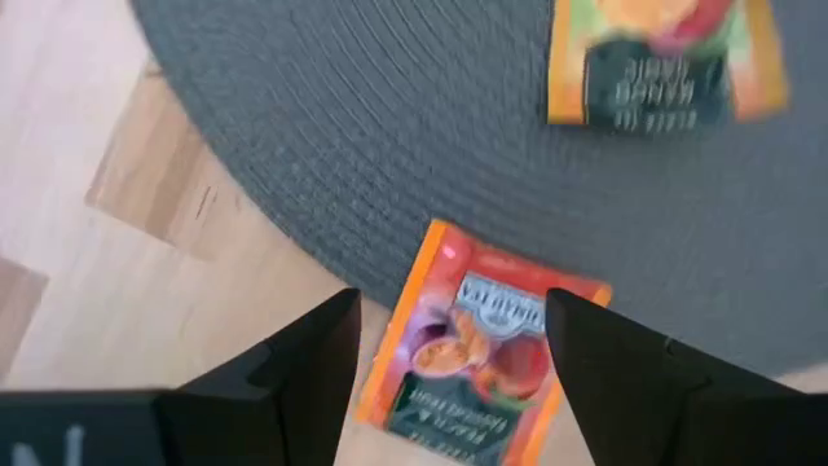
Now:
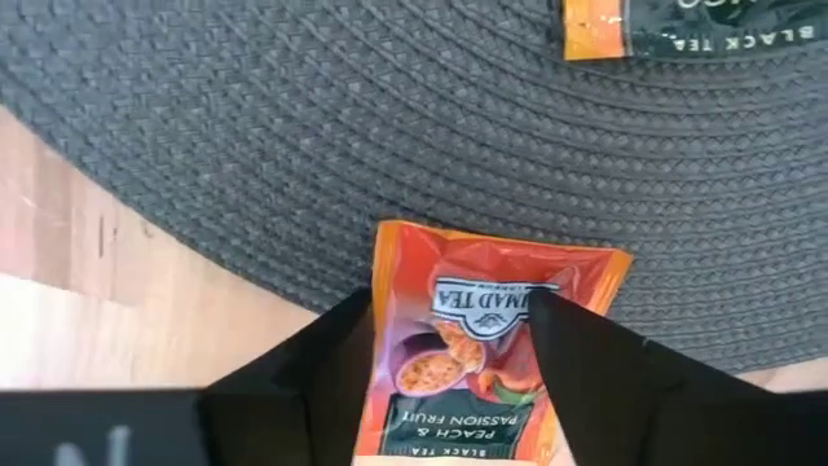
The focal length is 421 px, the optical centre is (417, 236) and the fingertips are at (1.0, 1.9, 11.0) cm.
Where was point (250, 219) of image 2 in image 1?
[317, 201]
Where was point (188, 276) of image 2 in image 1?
[259, 240]
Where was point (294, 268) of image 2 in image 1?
[341, 244]
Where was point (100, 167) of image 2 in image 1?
[224, 148]
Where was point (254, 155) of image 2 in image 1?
[333, 156]
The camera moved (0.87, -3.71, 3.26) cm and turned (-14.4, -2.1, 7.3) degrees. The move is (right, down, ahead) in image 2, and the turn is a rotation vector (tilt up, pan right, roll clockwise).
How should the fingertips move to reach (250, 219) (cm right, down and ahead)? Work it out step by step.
Same point in image 1: (317, 201)
Lens distortion: small
Without the rotation = (317, 201) rotated by (14.4, 2.1, -7.3) degrees = (318, 104)
Disparity in y = 104 - 219 = -115 px
Pixels from centre = 104 - 236 = -132 px
Depth = (focal length × move down - pixels from centre × move ahead) / disparity = (421 × (-3.71) - (-132) × 3.26) / (-115) = (-1561.91 - (-430.32)) / (-115) = -1131.59 / (-115) = 9.8 cm
Right of the camera = (x - centre x) × depth / focal length = (250 - 417) × 9.8 / 421 = -3.9 cm
Down from the camera = (y - centre y) × depth / focal length = (219 - 236) × 9.8 / 421 = -0.4 cm
From the fingertips = (right, down, depth) - fingertips = (-3.9, -0.4, 9.8) - (1.0, 1.9, 11.0) = (-4.9, -2.3, -1.2) cm
Between the fingers? no
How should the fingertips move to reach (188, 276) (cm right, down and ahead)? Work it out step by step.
Same point in image 1: (259, 240)
Lens distortion: small
Without the rotation = (259, 240) rotated by (14.4, 2.1, -7.3) degrees = (268, 153)
Disparity in y = 153 - 276 = -123 px
Pixels from centre = 153 - 236 = -83 px
Depth = (focal length × move down - pixels from centre × move ahead) / disparity = (421 × (-3.71) - (-83) × 3.26) / (-123) = (-1561.91 - (-270.58)) / (-123) = -1291.33 / (-123) = 10.5 cm
Right of the camera = (x - centre x) × depth / focal length = (188 - 417) × 10.5 / 421 = -5.7 cm
Down from the camera = (y - centre y) × depth / focal length = (276 - 236) × 10.5 / 421 = 1.0 cm
From the fingertips = (right, down, depth) - fingertips = (-5.7, 1.0, 10.5) - (1.0, 1.9, 11.0) = (-6.7, -0.9, -0.5) cm
Between the fingers? no
